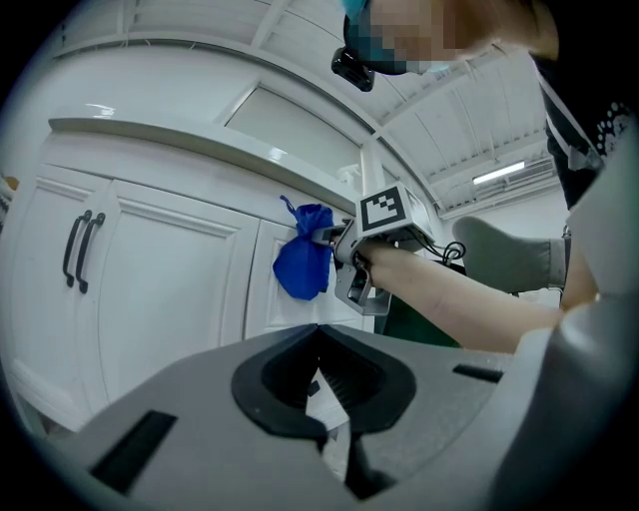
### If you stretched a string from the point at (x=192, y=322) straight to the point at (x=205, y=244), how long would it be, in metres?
Around 0.123 meters.

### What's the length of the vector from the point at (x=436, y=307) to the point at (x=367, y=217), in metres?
Around 0.124 meters.

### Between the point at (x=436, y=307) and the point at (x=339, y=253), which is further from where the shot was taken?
The point at (x=339, y=253).

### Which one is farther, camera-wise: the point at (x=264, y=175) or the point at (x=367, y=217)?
The point at (x=264, y=175).

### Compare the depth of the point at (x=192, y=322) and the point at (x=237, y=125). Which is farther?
The point at (x=237, y=125).

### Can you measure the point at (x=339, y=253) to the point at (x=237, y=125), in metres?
Around 1.393 meters.

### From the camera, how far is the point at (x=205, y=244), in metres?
Around 0.205 meters.

